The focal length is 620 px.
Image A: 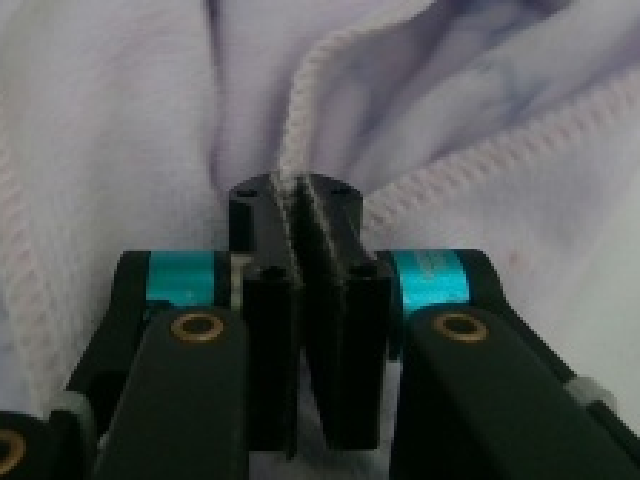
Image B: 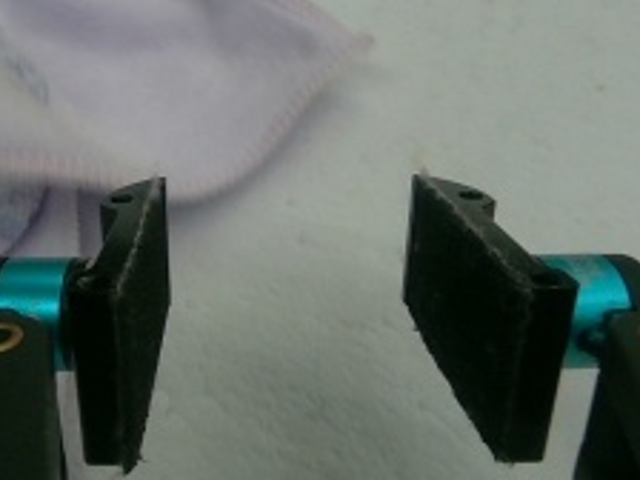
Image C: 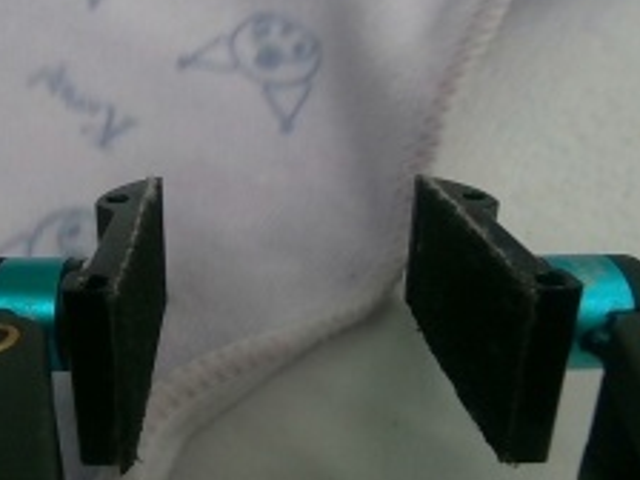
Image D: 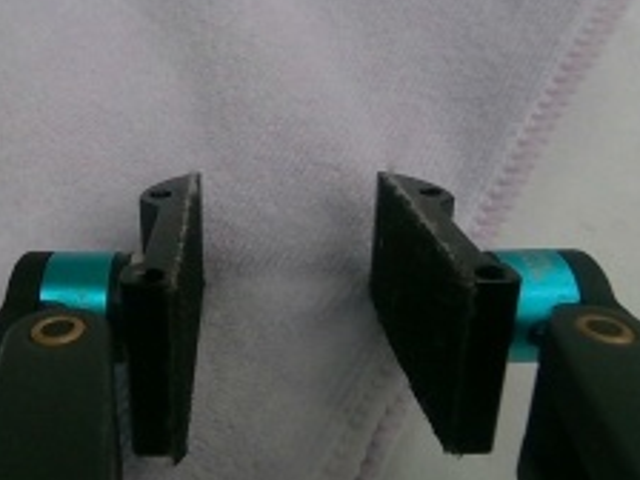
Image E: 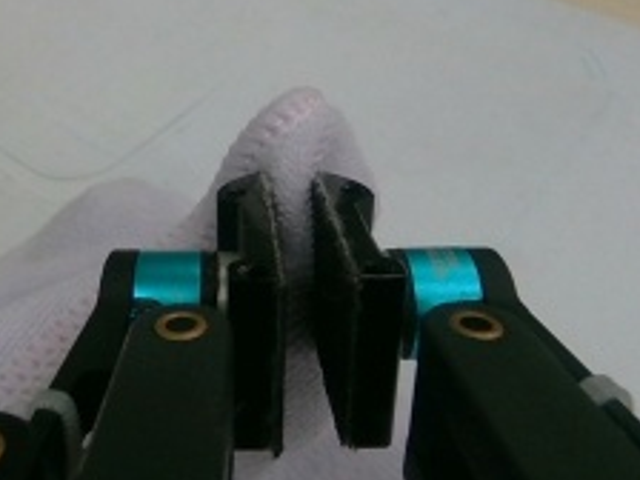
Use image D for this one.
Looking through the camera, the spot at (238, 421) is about 0.091 m away.
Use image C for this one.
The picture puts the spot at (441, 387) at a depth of 0.108 m.
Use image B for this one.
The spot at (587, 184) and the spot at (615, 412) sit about 0.101 m from each other.
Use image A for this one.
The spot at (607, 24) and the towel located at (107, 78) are 0.093 m apart.
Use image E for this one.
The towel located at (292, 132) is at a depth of 0.117 m.
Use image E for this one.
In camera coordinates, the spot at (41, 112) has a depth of 0.255 m.
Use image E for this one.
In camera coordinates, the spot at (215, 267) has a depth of 0.085 m.
